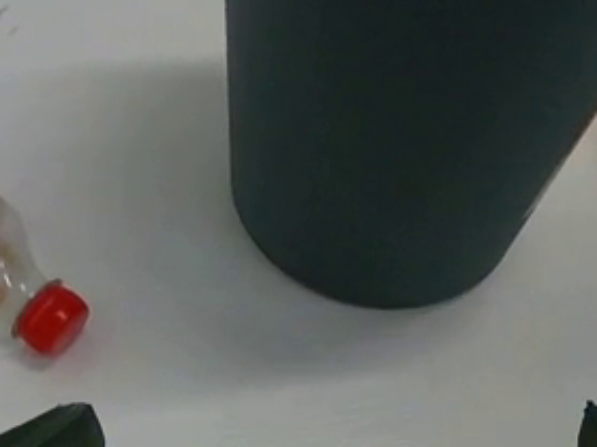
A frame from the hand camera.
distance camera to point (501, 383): 15 inches
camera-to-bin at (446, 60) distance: 11 inches
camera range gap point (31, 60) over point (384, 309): 3 inches
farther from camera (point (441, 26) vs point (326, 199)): Point (326, 199)
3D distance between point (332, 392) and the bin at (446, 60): 7 inches
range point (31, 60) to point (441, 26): 11 inches
